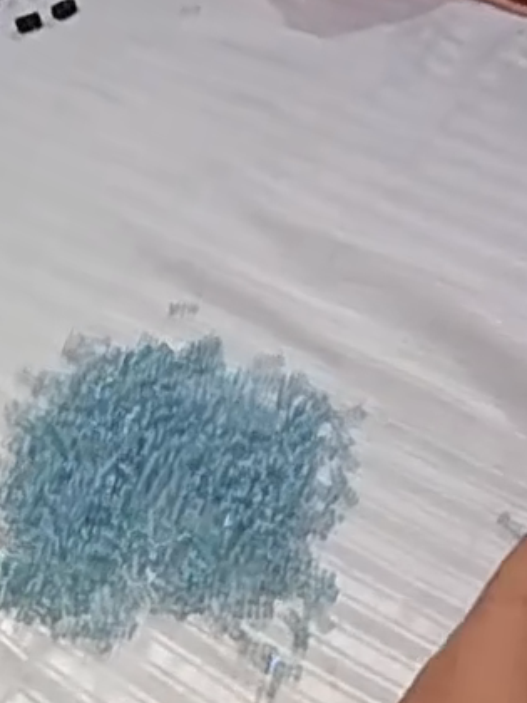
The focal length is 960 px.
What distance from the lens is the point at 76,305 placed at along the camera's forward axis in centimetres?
55.3

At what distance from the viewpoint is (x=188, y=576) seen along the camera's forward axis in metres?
0.444

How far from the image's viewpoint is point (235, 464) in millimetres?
478

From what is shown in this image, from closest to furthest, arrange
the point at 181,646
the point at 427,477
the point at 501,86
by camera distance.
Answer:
the point at 181,646
the point at 427,477
the point at 501,86

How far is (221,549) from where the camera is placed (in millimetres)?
451

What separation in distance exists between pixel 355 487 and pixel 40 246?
0.246 meters

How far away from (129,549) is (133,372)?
10.3cm

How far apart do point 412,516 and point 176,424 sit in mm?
127

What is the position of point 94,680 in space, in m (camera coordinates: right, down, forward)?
(-0.074, 0.144, 0.417)

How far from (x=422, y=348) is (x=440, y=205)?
4.85 inches

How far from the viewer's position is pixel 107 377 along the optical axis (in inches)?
20.11

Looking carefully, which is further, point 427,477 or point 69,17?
point 69,17

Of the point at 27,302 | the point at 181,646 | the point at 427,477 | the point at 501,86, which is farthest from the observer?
the point at 501,86

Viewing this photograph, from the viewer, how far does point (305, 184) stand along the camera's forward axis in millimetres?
620

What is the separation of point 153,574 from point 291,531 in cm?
6.8

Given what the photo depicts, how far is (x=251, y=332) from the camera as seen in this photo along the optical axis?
54.1 cm

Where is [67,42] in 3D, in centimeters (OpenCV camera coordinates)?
(-14.8, -23.4, 72.5)

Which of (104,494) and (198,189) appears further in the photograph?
(198,189)

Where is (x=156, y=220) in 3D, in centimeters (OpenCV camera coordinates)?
(-6.7, -8.2, 59.8)

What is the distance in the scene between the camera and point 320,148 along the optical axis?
64.4 centimetres

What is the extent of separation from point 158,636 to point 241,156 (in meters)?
0.335

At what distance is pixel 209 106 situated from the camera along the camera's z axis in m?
0.684

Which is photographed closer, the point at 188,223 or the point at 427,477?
the point at 427,477
